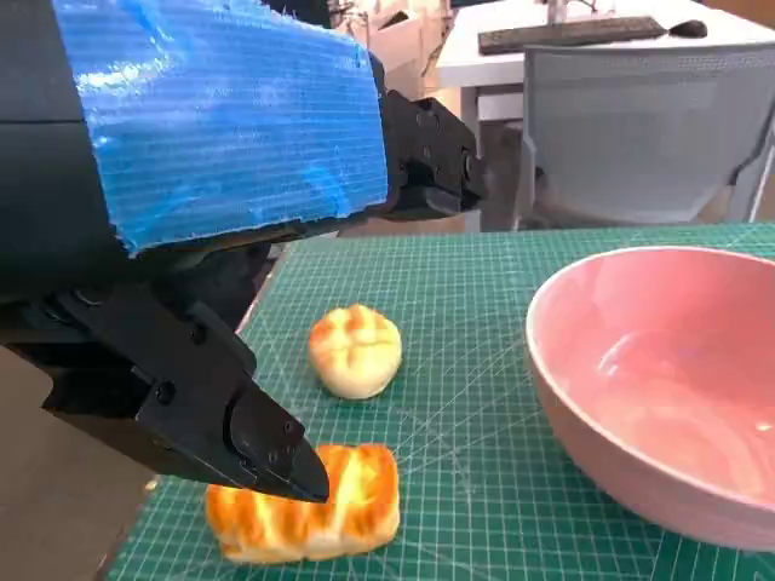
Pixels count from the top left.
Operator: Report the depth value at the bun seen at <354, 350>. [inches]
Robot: 13.9 in.
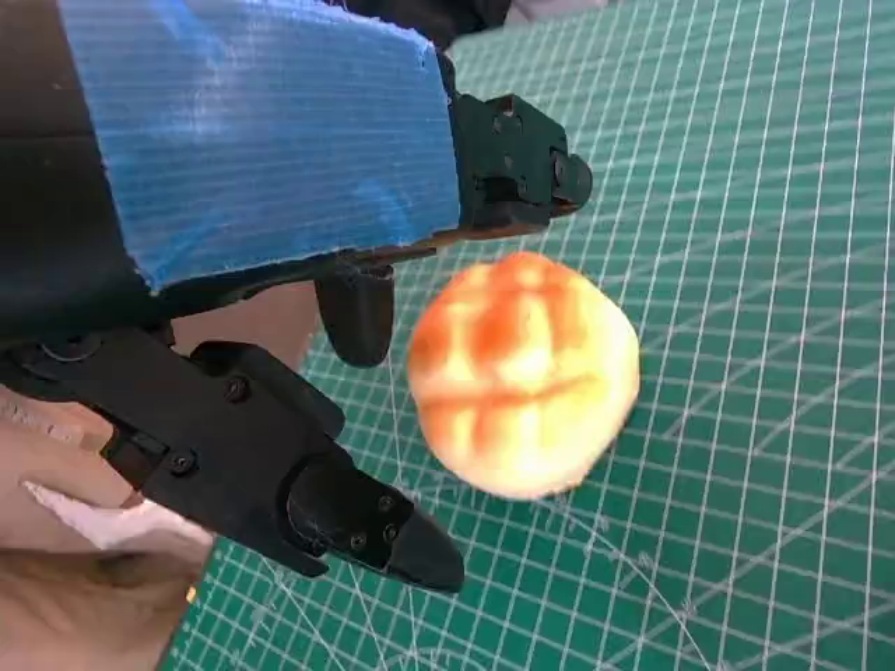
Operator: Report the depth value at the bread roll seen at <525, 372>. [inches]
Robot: 6.1 in.
